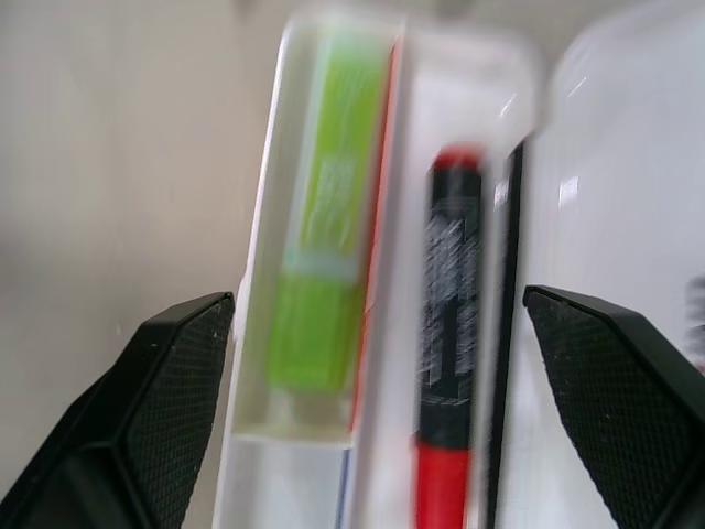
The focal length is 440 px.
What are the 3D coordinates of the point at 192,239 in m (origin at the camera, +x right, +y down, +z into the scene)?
(-0.054, -0.008, 0.152)

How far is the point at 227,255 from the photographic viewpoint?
0.152 m

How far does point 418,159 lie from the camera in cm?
15.7

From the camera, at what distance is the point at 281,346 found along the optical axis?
13.7cm

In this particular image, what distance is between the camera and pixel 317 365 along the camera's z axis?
138mm

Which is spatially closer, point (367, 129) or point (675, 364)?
point (675, 364)

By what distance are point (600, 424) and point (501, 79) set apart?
0.127 m

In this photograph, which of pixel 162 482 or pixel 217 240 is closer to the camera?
pixel 162 482

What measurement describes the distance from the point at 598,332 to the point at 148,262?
5.39 inches

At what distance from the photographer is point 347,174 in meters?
0.144

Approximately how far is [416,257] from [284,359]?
58 mm

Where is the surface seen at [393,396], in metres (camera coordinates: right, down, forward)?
(0.017, 0.046, 0.149)

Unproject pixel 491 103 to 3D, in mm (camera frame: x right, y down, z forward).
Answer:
(53, -58, 156)

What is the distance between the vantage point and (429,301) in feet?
0.468

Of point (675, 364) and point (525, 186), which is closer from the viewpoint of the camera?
point (675, 364)

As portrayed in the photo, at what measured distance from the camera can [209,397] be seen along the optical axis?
0.281 ft

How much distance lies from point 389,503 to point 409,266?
8.1 cm

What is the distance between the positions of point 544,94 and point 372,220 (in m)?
0.078

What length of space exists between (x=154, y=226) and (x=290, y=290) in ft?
0.181

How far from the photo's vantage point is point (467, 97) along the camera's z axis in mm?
157

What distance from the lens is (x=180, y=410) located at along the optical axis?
0.231 ft
